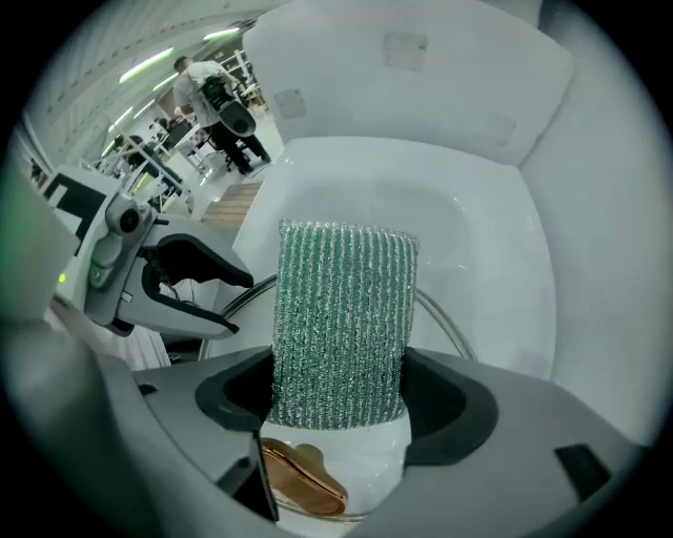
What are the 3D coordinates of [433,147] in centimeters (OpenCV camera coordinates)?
(15.4, -19.5, 19.7)

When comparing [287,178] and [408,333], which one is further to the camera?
[287,178]

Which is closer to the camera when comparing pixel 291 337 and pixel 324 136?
pixel 291 337

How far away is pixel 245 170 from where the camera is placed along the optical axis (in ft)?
5.914

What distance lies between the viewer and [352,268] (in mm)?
80

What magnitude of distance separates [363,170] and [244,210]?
5.814ft

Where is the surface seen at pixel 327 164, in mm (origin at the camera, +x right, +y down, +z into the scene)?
(-16, -152, 208)

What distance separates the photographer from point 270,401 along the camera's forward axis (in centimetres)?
6.7

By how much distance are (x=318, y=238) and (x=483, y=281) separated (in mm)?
179

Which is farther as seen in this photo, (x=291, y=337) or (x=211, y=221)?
(x=211, y=221)

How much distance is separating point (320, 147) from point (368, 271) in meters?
0.248

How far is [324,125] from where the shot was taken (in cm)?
24.5

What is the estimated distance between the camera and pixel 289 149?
22.9cm

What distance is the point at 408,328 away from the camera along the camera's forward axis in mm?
74

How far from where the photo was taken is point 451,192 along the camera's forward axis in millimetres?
173

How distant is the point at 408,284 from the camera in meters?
0.079

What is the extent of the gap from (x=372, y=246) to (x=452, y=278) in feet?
0.415

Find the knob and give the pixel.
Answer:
[306,478]
